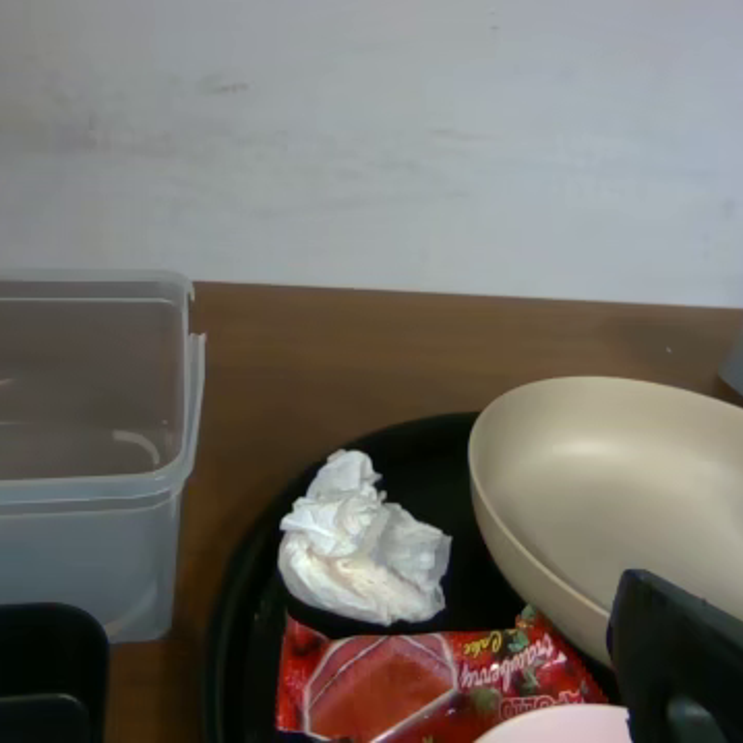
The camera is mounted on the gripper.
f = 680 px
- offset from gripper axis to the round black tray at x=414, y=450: right by 7.3 cm; down by 15.0 cm
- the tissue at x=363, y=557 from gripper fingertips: 20.9 cm
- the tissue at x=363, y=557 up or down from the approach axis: down
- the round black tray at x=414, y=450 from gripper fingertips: 32.2 cm
